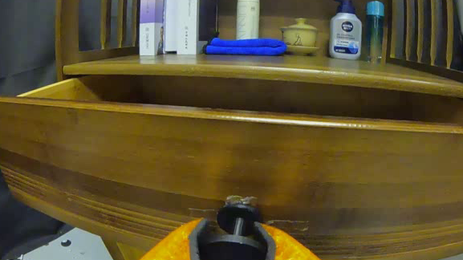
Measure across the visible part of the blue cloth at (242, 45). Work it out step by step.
True size: about 13.3 cm
Edges: (207, 45), (286, 47)
Size in pixels = sqrt((286 - 207)^2 + (47 - 45)^2) = 79 px
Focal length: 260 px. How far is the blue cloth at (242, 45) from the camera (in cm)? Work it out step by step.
Depth = focal length * true size / size in pixels = 260 * 13.3 / 79 = 43.8 cm
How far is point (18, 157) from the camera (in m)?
0.169
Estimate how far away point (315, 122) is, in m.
0.120
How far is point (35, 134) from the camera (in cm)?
15.4
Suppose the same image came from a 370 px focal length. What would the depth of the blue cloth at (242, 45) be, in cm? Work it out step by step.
Depth = focal length * true size / size in pixels = 370 * 13.3 / 79 = 62.3 cm
